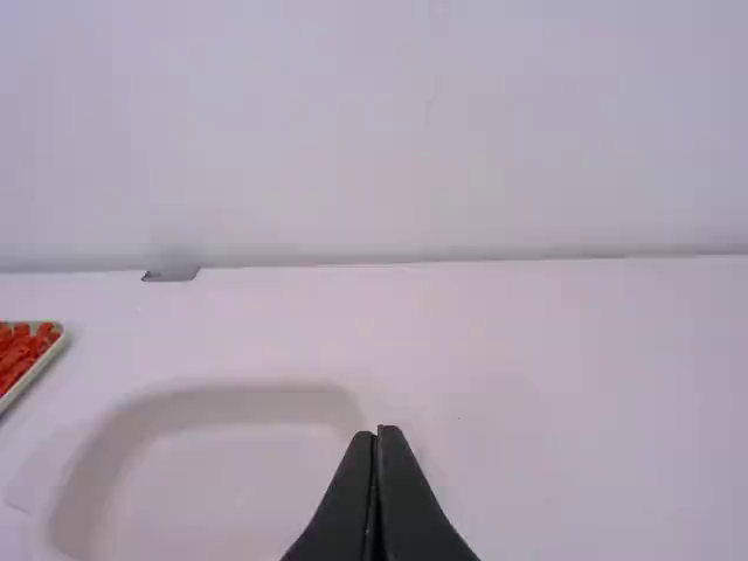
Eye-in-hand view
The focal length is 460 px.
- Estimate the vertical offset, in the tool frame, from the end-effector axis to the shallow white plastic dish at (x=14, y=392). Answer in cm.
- 16.9 cm down
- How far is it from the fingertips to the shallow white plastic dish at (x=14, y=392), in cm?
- 41.1 cm
